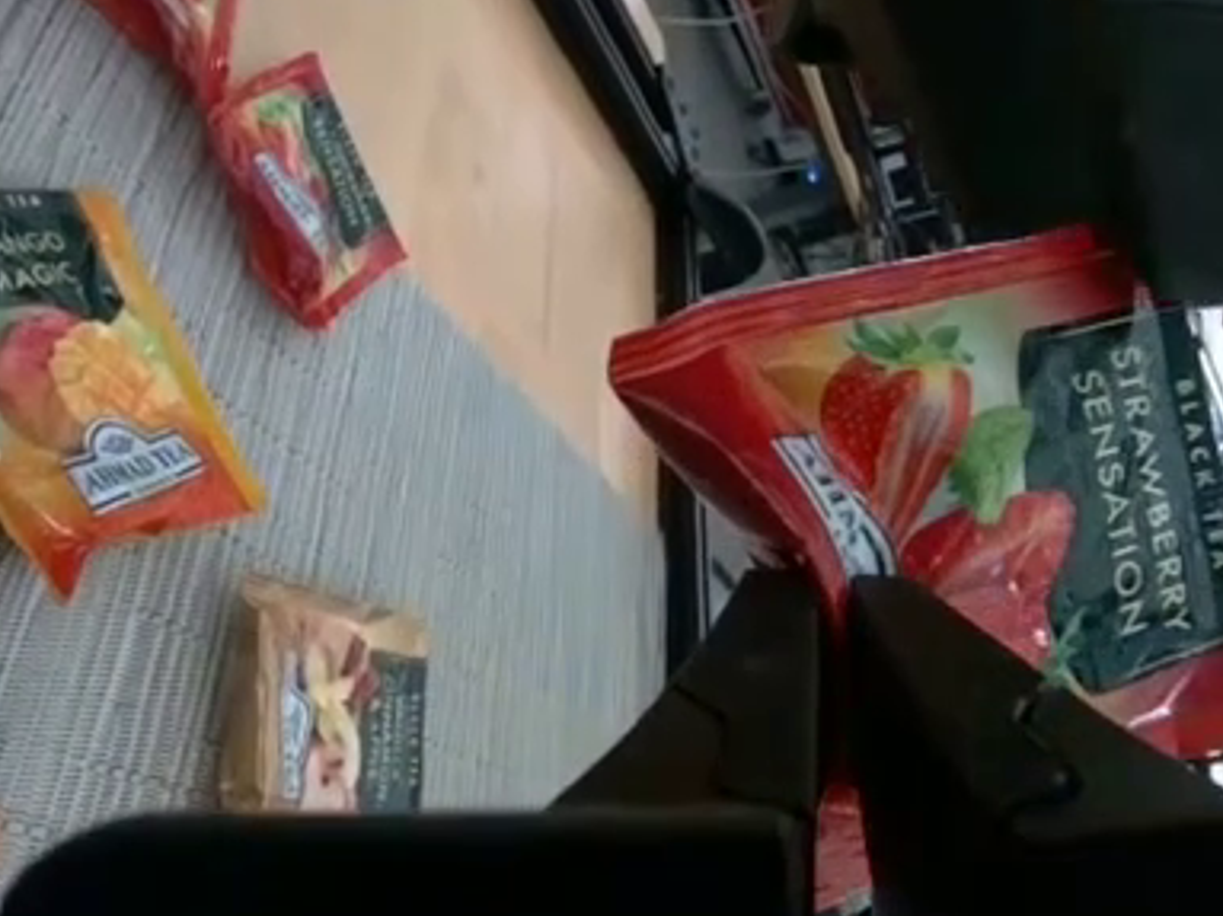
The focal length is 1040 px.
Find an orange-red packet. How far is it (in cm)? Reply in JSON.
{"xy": [4, 292], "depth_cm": 18.5}
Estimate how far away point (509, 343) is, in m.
0.389
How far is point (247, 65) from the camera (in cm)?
27.5
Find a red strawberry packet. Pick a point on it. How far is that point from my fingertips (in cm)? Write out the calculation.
Where the fingertips would meet: pixel (824, 596), depth ≈ 10.9 cm
Red strawberry packet: pixel (324, 250), depth ≈ 27.2 cm
Ahead = object depth - fingertip depth = 27.2 - 10.9 = 16.3 cm
Right of the fingertips ≈ -11.6 cm
Down from the fingertips ≈ -6.3 cm
Straight-line distance = √(ahead² + right² + down²) = √(16.3² + (-11.6)² + (-6.3)²) = 21.0 cm
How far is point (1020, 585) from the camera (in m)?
0.115
